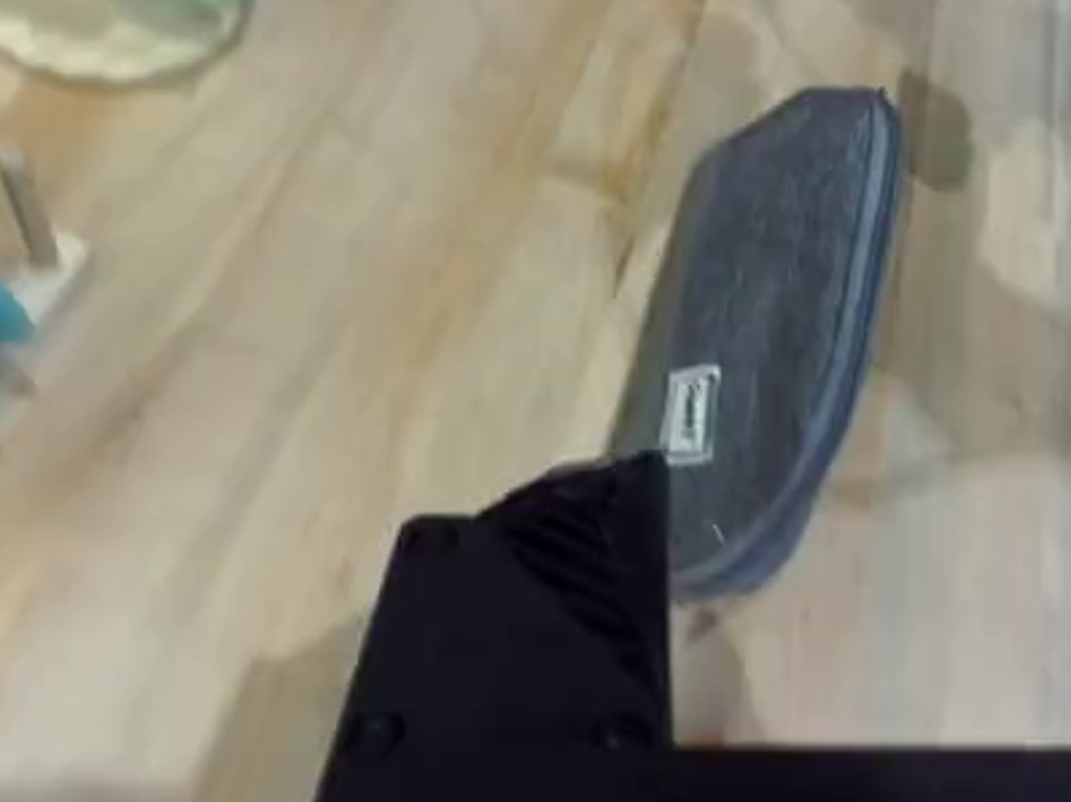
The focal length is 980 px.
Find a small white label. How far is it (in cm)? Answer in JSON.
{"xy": [690, 413], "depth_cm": 33.3}
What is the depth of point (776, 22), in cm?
53.4
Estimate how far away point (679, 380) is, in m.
0.34
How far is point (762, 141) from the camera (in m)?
0.42
